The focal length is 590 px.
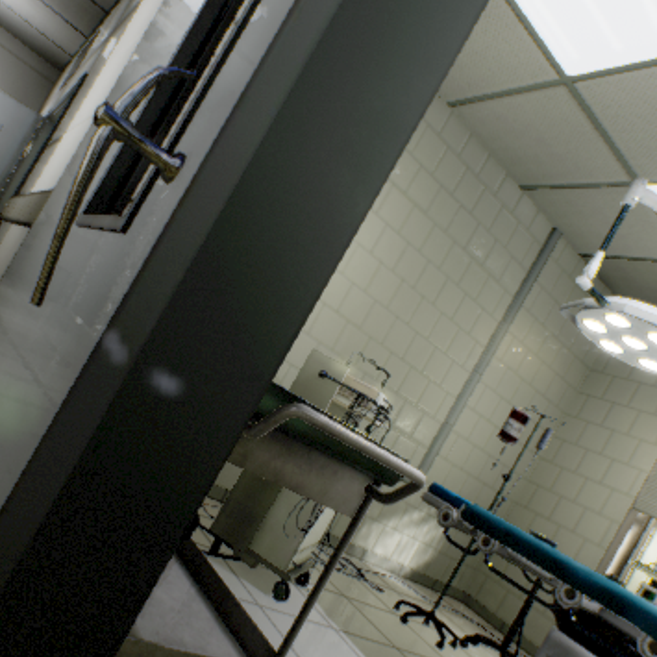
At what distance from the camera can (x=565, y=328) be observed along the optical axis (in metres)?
5.79

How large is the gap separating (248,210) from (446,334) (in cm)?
421

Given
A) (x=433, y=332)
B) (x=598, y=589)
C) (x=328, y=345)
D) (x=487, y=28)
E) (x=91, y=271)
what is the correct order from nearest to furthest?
(x=91, y=271), (x=598, y=589), (x=487, y=28), (x=328, y=345), (x=433, y=332)

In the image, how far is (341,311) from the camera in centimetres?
437

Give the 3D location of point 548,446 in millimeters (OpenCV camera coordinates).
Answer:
(2119, 1184, 5975)

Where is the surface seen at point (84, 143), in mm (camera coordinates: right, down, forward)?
(-839, -624, 1994)

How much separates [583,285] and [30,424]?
2.63 meters

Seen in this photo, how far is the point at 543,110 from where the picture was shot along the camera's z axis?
407cm

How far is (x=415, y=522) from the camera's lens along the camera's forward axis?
521 cm

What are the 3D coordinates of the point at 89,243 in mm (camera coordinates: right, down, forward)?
(-485, -169, 1166)

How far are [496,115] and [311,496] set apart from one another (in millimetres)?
3728

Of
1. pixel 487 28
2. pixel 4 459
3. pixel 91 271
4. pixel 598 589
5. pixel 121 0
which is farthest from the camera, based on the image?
pixel 121 0

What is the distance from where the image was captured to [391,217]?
176 inches

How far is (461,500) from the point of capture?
3.00 metres

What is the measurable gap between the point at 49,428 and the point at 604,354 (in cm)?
611

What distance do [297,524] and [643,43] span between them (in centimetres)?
293

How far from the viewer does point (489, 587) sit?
5624 millimetres

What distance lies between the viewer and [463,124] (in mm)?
4676

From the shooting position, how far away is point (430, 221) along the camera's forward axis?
4674 millimetres

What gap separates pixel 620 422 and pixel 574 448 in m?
0.46

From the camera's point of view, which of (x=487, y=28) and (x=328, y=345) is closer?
(x=487, y=28)

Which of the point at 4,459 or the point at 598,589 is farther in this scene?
the point at 598,589
